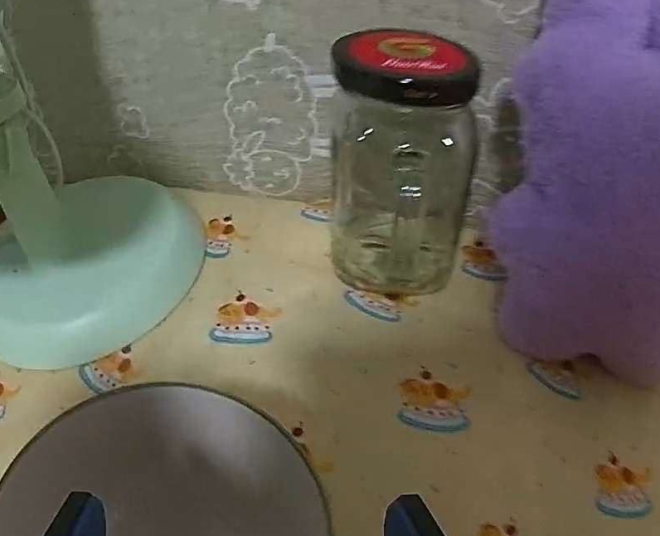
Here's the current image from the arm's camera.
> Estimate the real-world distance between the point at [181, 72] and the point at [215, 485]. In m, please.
Looks like 0.267 m.
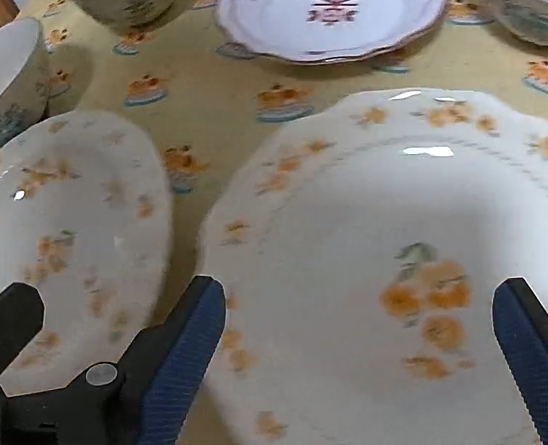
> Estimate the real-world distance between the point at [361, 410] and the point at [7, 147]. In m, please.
Looks like 0.299 m.
